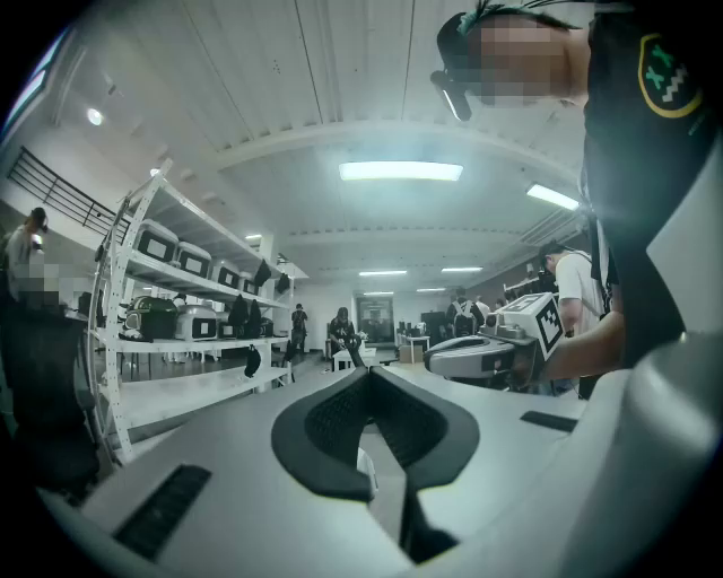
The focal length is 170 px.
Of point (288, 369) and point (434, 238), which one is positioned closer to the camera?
point (288, 369)

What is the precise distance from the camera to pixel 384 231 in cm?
310.8

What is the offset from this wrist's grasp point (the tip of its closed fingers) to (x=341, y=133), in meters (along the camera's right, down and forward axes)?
(-0.211, -1.390, 1.065)

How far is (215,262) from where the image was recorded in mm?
1116

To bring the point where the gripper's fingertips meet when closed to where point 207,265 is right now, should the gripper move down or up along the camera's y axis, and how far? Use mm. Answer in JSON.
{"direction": "up", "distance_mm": 212}

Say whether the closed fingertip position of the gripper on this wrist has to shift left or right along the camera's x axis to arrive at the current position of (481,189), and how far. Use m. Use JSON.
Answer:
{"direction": "right", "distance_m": 1.637}

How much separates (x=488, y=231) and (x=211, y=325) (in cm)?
450.8

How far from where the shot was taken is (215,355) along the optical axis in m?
2.99

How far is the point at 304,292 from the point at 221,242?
451.1 cm

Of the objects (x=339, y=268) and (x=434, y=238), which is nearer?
(x=434, y=238)

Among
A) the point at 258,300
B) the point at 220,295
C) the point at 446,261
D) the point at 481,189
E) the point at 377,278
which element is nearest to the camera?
the point at 220,295

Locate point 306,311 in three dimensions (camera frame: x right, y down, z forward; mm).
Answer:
(-1969, 797, 5552)

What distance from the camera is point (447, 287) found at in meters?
5.50

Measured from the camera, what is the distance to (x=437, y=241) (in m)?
3.43

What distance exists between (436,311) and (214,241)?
604.8cm

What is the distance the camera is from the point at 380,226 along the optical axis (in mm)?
2976

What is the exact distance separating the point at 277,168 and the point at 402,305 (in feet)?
16.69

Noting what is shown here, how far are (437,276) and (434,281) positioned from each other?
24.0 centimetres

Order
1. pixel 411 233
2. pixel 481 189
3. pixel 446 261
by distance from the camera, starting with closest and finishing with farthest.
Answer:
pixel 481 189, pixel 411 233, pixel 446 261

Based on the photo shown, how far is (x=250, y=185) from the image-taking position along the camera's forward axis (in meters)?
1.78

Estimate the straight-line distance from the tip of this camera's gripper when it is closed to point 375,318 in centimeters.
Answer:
556.9

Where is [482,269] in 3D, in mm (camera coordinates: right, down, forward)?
(3680, -572, 4703)

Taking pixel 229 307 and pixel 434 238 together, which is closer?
pixel 434 238

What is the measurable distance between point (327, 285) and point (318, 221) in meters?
3.06

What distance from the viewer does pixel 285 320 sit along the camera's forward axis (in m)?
5.34

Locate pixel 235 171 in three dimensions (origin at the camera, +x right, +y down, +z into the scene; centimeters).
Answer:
(-154.7, -139.6, 150.8)

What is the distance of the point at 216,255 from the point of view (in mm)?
1434
